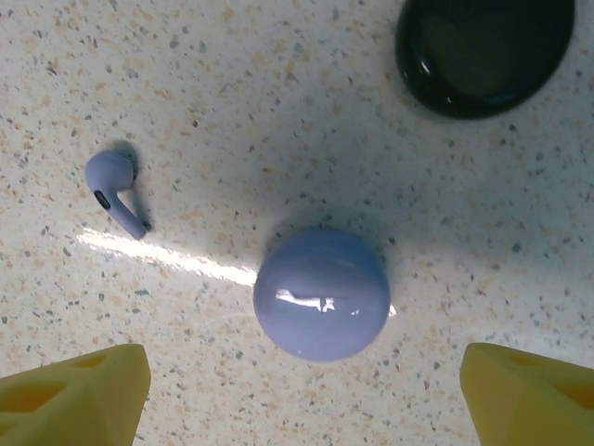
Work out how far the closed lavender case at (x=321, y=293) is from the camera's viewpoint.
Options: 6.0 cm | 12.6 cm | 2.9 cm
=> 12.6 cm
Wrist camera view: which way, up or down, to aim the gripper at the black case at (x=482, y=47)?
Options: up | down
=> up
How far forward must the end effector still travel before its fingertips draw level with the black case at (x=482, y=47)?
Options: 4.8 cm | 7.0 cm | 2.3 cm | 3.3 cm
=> 4.8 cm
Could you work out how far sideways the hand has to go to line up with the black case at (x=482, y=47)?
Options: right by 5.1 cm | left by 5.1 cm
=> right by 5.1 cm
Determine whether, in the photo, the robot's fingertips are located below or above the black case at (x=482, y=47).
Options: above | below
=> below
